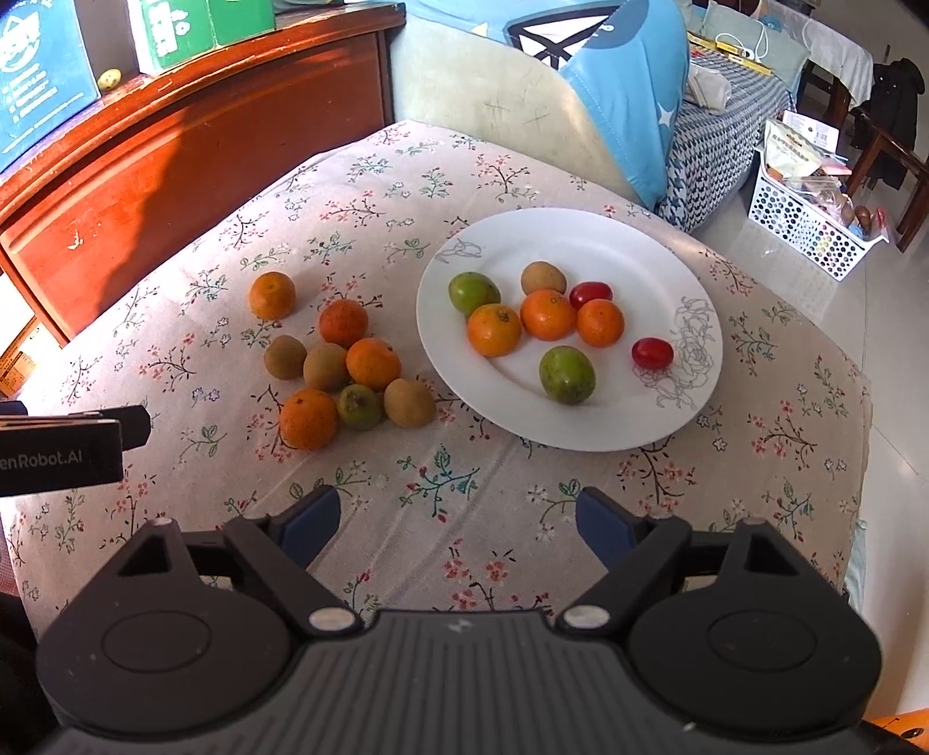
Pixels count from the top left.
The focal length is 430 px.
[request] Not the length, the width: how wide is the green fruit at [566, 370]?
A) 19 mm B) 30 mm
[reply] B)
[request] What distance is the green fruit at [566, 370] from the camera at?
A) 224 mm B) 102 mm C) 493 mm
[reply] A)
[request] Compare the blue cloth at [620, 53] with the floral cloth at [456, 512]: which one is closer to the camera?
A) the blue cloth B) the floral cloth
[reply] B)
